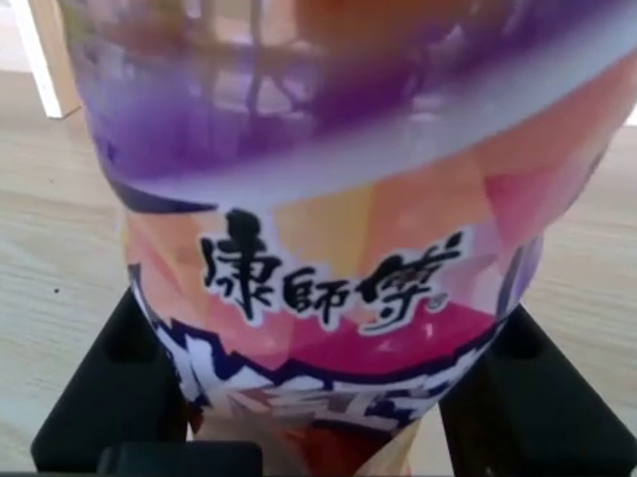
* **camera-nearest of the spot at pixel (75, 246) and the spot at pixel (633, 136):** The spot at pixel (75, 246)
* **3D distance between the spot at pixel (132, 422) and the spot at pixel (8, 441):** 150 mm
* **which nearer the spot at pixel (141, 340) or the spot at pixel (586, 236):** The spot at pixel (141, 340)
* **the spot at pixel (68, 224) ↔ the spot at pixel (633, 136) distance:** 410 mm
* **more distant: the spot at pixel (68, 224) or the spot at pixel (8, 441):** The spot at pixel (68, 224)
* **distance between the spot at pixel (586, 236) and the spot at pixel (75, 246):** 297 mm
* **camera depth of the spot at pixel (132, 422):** 71 mm
